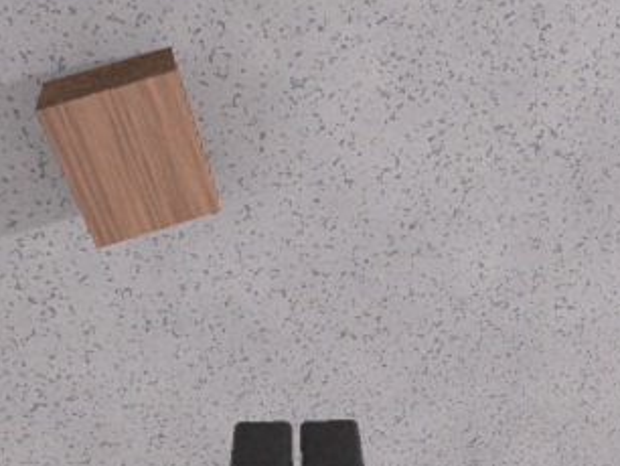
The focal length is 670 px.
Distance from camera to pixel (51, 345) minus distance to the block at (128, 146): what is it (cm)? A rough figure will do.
Around 5 centimeters deeper.
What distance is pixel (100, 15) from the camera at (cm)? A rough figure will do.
18 centimeters.
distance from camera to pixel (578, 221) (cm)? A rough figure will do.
Looks like 26 centimeters.
